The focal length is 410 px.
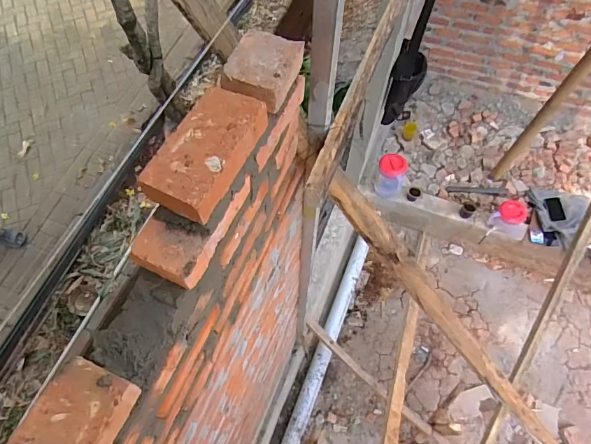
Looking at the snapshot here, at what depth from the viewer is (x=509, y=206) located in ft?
7.74

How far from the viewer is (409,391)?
229.8 cm

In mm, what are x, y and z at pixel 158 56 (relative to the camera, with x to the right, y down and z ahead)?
(-795, -959, 2309)

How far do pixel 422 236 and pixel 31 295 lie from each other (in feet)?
7.91

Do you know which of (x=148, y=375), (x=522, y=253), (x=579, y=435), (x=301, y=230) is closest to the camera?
(x=148, y=375)

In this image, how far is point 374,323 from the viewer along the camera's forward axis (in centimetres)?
244.3

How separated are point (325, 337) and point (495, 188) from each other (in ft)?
4.60

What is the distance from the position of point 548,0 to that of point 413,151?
1011 mm

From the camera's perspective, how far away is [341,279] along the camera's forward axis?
8.012ft

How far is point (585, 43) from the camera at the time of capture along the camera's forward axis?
234.7 cm

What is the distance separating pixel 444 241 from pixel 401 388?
1.11 m

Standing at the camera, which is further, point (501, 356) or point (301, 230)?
point (501, 356)

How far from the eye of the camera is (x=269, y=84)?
49.6cm

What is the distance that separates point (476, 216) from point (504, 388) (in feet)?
4.72

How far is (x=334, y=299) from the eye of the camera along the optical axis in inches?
94.67

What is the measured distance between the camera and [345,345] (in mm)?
2389

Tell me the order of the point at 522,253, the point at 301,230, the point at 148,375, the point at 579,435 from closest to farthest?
1. the point at 148,375
2. the point at 301,230
3. the point at 579,435
4. the point at 522,253

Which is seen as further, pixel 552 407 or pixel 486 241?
pixel 486 241

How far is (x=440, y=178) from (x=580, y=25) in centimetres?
103.8

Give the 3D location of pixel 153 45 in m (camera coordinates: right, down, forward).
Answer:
(-0.799, -0.994, 2.239)

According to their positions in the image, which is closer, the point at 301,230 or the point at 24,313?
the point at 301,230

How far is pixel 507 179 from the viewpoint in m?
2.58

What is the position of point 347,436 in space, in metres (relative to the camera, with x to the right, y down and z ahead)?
(0.274, 1.137, 2.193)
